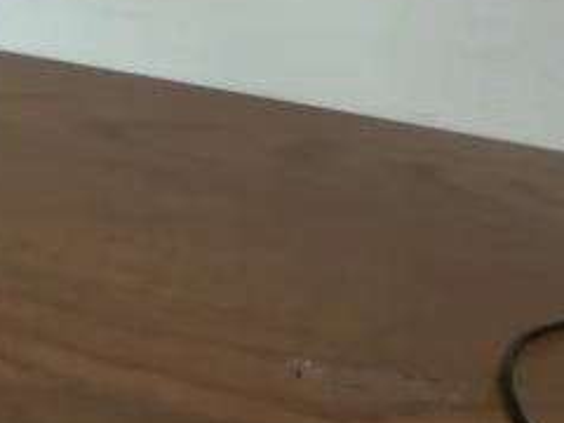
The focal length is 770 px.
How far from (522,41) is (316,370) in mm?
343

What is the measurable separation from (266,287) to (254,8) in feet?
0.874

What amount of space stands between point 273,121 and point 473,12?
0.167 metres

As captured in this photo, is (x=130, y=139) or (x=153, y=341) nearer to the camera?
(x=153, y=341)

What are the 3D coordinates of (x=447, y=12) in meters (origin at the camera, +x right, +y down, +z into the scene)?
(0.121, -0.148, 0.580)

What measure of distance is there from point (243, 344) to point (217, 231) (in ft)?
0.318

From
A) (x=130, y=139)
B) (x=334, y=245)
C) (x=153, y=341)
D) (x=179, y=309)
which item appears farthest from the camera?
(x=130, y=139)

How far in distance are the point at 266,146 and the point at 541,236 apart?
0.630ft

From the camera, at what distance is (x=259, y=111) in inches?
23.50

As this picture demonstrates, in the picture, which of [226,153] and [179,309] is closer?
[179,309]

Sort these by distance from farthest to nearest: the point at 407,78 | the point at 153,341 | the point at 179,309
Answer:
the point at 407,78, the point at 179,309, the point at 153,341

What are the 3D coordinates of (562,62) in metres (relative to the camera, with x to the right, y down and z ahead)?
(0.209, -0.112, 0.594)

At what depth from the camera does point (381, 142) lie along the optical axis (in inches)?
23.07

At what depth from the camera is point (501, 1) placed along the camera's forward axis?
574 millimetres

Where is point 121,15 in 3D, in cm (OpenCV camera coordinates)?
(-12.9, -15.7, 59.6)

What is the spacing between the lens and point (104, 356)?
0.344 m

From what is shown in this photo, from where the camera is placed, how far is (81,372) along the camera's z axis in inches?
13.11

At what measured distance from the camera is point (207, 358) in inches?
14.00

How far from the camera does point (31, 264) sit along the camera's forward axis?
0.391 m

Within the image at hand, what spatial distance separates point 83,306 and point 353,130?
29.6 cm

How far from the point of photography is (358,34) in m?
0.593

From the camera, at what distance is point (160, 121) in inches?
21.93

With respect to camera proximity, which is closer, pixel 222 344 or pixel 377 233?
pixel 222 344
